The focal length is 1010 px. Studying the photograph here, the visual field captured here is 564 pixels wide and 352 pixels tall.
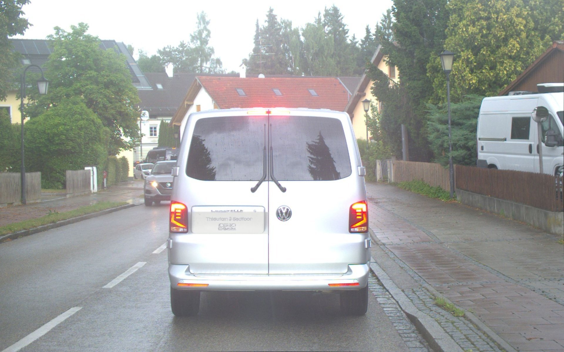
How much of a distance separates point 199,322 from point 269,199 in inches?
48.6

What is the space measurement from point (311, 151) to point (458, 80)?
2289 cm

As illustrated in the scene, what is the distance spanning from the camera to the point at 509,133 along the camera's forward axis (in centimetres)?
2465

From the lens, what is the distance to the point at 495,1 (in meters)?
31.3

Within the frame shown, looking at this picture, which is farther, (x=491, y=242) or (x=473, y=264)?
(x=491, y=242)

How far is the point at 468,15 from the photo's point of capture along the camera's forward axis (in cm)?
3307

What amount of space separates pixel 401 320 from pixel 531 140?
51.8ft

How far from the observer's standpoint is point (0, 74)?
2812 centimetres

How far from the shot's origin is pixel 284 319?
8595 mm

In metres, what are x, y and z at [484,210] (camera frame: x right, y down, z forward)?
(5.04, 0.93, 24.85)

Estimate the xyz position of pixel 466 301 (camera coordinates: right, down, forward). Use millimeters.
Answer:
(1888, 1304, 10203)

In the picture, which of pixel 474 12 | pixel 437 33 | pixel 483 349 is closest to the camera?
pixel 483 349

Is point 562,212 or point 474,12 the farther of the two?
point 474,12

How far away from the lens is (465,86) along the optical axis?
30.5 metres

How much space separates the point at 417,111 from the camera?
36248 mm

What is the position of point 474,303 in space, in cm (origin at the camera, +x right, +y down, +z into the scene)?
(192, 129, 992)

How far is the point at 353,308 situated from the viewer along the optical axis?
8691 millimetres

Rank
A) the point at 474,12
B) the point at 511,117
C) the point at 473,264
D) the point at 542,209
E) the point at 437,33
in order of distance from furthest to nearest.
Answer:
the point at 437,33, the point at 474,12, the point at 511,117, the point at 542,209, the point at 473,264

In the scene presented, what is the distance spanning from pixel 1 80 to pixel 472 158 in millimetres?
13559

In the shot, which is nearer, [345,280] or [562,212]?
[345,280]

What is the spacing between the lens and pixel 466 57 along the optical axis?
31566mm

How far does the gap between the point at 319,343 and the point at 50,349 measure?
2220mm

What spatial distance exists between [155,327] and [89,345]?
62 cm
